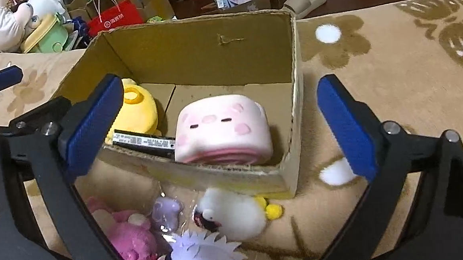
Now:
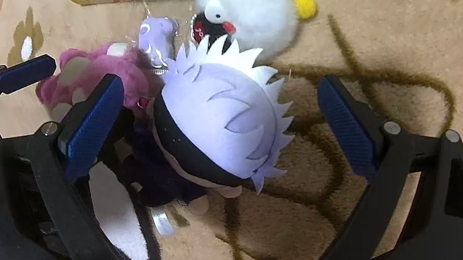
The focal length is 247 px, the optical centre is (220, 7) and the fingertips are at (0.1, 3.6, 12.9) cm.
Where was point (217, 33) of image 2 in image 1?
[211, 227]
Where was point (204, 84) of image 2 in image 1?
[199, 257]
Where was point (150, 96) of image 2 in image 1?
[159, 254]
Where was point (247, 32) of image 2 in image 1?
[230, 230]
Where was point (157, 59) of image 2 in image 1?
[166, 227]
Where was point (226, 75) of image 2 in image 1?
[216, 255]
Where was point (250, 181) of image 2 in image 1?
out of view
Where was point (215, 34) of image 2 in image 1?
[210, 229]
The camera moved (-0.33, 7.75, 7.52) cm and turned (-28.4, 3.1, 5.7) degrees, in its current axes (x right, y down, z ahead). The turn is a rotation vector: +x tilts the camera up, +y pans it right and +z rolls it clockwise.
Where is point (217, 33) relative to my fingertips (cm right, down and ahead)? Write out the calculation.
Match in image 1: (211, 227)
Lens distortion: too large to triangulate
Estimated depth ≈ 13.8 cm
Right of the camera = (x − centre x) × depth / focal length = (217 − 220) × 13.8 / 247 = -0.2 cm
Down from the camera = (y − centre y) × depth / focal length = (33 − 7) × 13.8 / 247 = 1.5 cm
Offset = (right, down, depth) − fingertips = (-0.2, 1.5, 13.8) − (0.1, 3.6, 12.9) = (-0.3, -2.1, 0.9) cm
Would the fingertips close on that exact spot? no
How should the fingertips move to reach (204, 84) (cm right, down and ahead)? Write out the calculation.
Match in image 1: (199, 257)
Lens distortion: too large to triangulate
Estimated depth ≈ 10.9 cm
Right of the camera = (x − centre x) × depth / focal length = (204 − 220) × 10.9 / 247 = -0.7 cm
Down from the camera = (y − centre y) × depth / focal length = (84 − 7) × 10.9 / 247 = 3.4 cm
Offset = (right, down, depth) − fingertips = (-0.7, 3.4, 10.9) − (0.1, 3.6, 12.9) = (-0.8, -0.2, -2.0) cm
Would the fingertips close on that exact spot? yes
